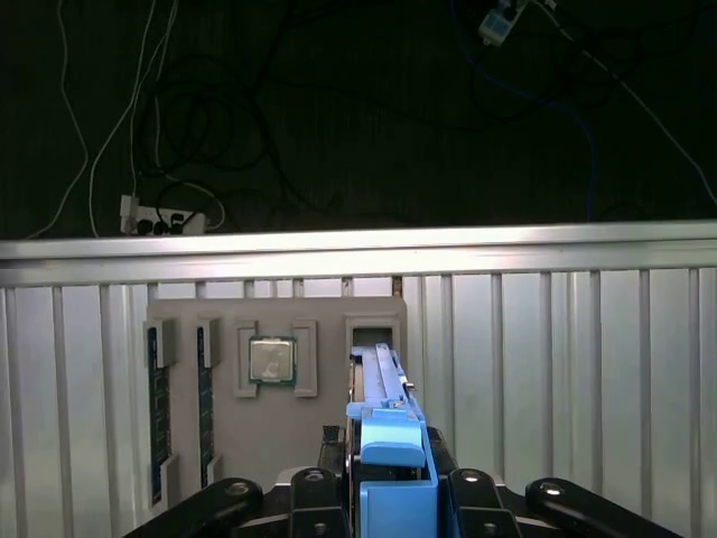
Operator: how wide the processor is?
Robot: approx. 0.035 m
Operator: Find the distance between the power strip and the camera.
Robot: approx. 1.180 m
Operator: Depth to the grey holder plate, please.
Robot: approx. 0.353 m
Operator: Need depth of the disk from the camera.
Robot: approx. 0.199 m
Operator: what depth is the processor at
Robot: approx. 0.339 m
